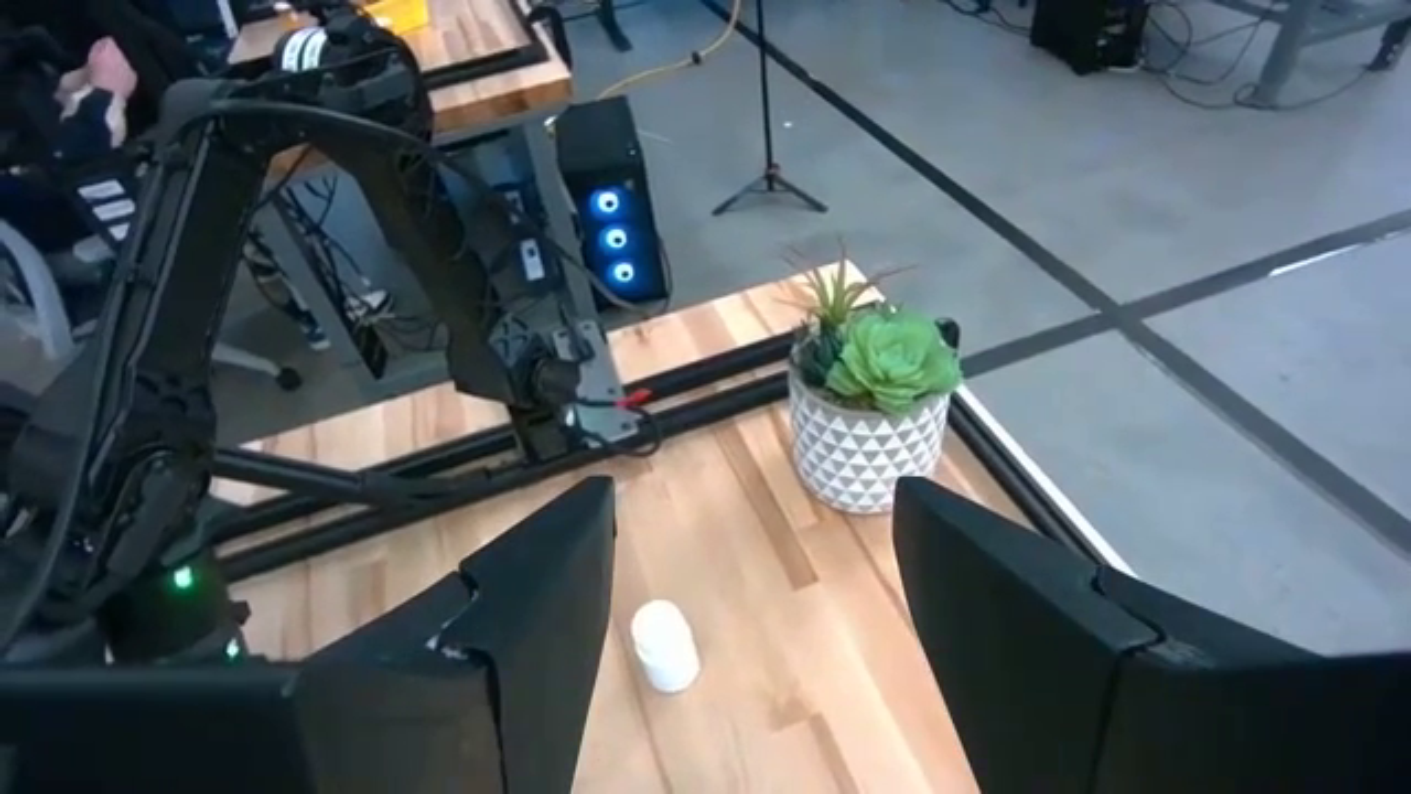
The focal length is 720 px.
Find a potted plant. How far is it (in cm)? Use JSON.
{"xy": [874, 360], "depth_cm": 54.6}
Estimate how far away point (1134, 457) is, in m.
1.683
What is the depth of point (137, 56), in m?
1.357
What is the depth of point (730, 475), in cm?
68.1
